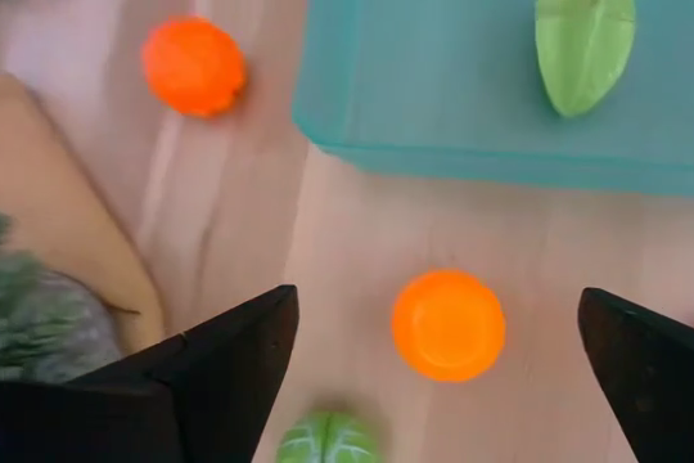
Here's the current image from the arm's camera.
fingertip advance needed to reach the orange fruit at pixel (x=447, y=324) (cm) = 5.7
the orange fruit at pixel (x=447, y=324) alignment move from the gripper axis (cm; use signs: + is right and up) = (1.1, -4.0)
